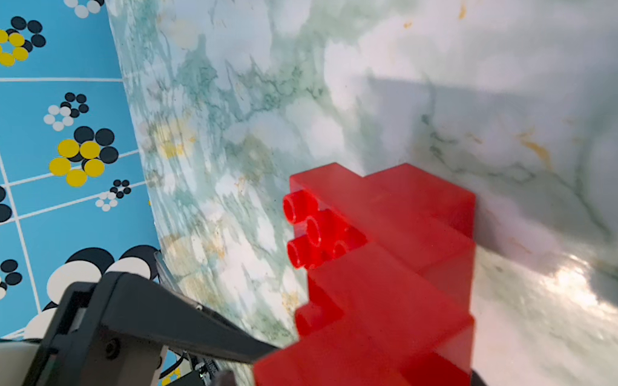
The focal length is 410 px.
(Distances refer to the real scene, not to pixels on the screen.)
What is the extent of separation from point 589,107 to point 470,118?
0.031m

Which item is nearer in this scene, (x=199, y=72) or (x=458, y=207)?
(x=458, y=207)

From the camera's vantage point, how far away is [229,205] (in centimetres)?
30.7

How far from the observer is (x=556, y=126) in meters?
0.092

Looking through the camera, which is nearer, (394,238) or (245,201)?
(394,238)

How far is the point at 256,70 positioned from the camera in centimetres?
21.3

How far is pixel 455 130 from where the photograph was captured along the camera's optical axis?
0.117 meters

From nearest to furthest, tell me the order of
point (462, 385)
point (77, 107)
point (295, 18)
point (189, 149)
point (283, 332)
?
point (462, 385), point (295, 18), point (283, 332), point (189, 149), point (77, 107)

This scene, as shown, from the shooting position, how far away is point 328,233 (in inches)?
4.54

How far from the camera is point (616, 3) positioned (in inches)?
2.95

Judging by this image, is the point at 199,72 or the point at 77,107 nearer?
the point at 199,72

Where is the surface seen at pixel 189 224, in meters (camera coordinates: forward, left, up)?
(0.426, 0.119, -0.028)

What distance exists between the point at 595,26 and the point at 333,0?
91mm

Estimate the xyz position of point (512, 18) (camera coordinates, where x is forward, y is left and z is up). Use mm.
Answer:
(93, -50, 40)

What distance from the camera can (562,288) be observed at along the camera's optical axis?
102 millimetres

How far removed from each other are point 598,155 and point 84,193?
72.2 cm

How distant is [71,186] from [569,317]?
711mm

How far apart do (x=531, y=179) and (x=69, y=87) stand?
680 millimetres

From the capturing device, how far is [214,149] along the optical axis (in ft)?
0.992

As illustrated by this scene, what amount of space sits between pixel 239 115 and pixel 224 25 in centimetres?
4.9

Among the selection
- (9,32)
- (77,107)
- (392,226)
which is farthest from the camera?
(77,107)

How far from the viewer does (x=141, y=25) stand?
0.398 metres

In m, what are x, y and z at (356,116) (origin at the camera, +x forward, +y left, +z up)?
(0.153, -0.019, 0.028)
